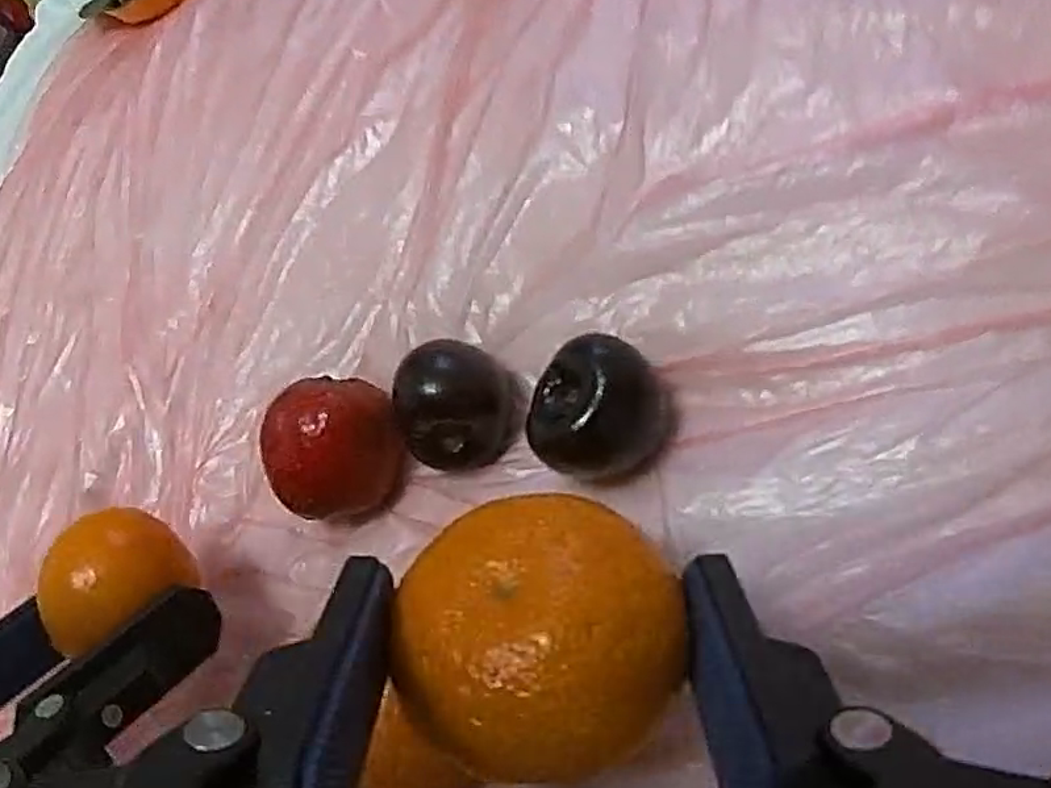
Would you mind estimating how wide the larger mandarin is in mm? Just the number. 40
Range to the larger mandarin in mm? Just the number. 99
